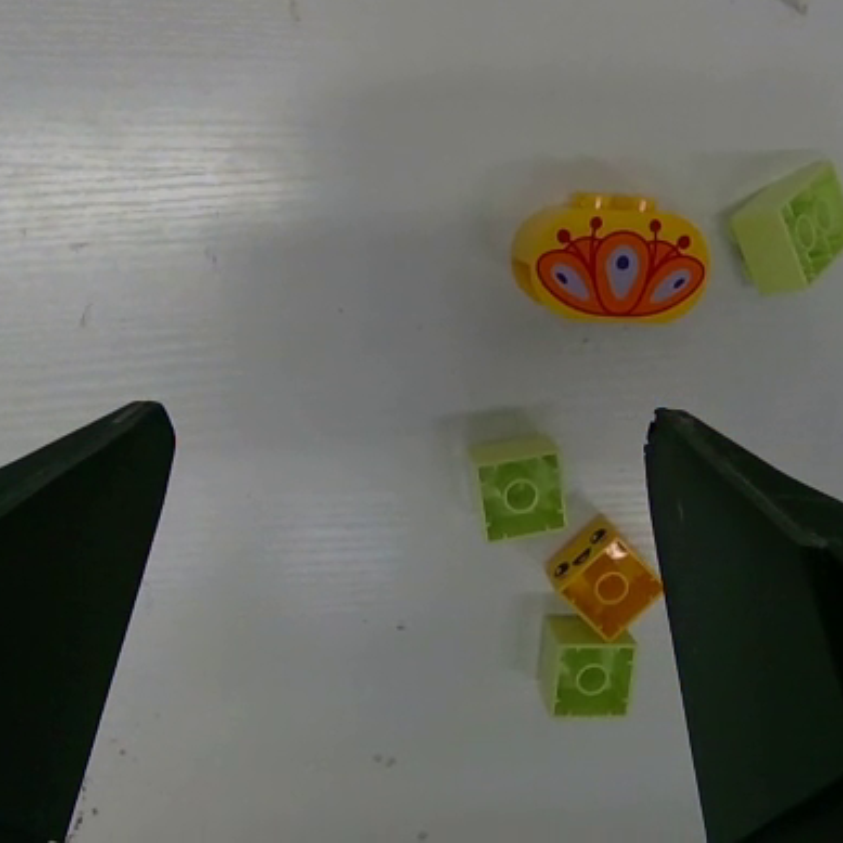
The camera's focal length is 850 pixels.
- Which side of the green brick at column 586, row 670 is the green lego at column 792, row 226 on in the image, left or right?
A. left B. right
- B. right
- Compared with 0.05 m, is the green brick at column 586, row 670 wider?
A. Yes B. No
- B. No
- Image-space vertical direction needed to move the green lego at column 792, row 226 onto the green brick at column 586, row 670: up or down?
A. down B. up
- A. down
